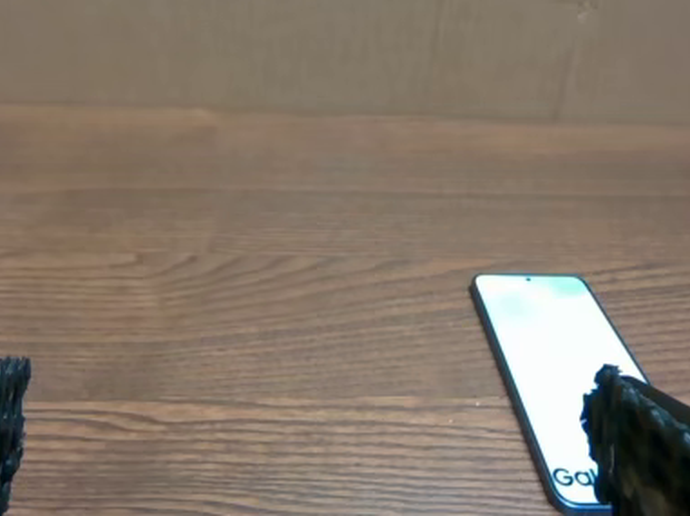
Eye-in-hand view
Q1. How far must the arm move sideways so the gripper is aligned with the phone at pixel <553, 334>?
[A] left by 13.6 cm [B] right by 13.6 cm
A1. [B]

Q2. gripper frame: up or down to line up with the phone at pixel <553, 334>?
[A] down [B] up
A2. [A]

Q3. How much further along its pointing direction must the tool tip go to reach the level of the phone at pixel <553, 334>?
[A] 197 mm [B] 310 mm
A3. [A]

